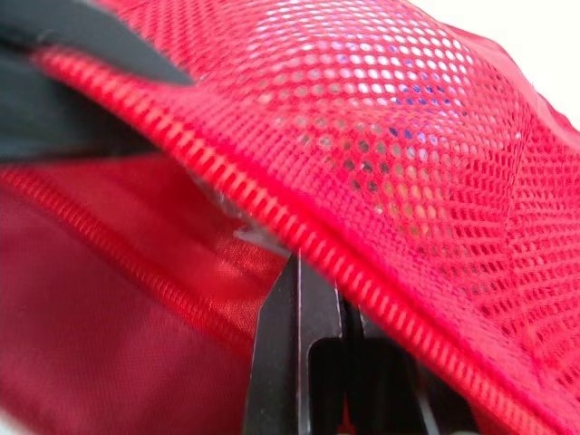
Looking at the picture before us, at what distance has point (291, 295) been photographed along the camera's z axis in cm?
6.5

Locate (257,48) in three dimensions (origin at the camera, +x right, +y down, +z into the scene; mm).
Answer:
(-7, -37, 76)

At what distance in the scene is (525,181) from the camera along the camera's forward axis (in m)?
0.107

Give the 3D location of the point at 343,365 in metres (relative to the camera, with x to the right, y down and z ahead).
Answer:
(0.009, 0.026, 0.061)

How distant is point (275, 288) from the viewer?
0.068 metres

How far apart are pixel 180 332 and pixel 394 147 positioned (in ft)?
0.234

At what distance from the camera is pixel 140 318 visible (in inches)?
3.69

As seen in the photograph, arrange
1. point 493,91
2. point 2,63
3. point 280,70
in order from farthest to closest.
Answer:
point 493,91 > point 280,70 > point 2,63

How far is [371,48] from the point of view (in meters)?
0.087

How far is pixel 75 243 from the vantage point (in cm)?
9.7

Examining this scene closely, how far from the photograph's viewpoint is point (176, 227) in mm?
104

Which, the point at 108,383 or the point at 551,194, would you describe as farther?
the point at 551,194

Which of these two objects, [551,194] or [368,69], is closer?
[368,69]

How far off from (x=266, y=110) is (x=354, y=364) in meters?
0.049

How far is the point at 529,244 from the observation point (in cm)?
9.3

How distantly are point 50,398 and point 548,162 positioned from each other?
0.536ft

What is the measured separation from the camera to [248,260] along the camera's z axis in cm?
10.4

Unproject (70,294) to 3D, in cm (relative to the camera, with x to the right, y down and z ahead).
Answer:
(-5.9, 2.0, 9.3)

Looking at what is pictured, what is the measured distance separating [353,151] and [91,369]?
0.268 ft

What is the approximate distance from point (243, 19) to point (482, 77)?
0.075 m

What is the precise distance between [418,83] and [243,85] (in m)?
0.049

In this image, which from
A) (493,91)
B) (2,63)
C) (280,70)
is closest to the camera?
(2,63)
